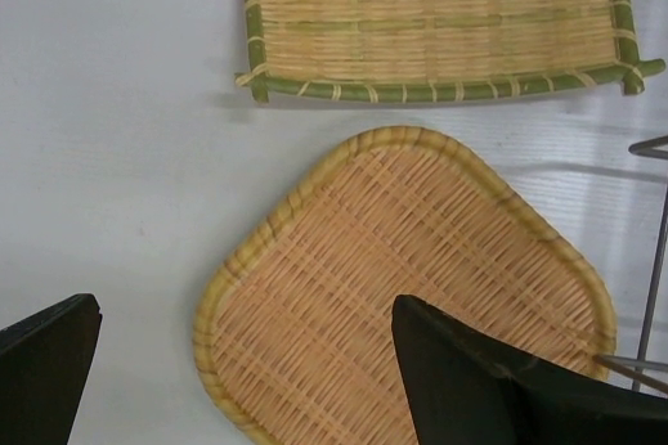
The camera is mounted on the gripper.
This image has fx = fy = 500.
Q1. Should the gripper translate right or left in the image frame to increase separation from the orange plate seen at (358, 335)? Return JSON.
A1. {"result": "left"}

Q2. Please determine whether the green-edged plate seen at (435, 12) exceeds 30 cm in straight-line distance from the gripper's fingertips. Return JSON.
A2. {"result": false}

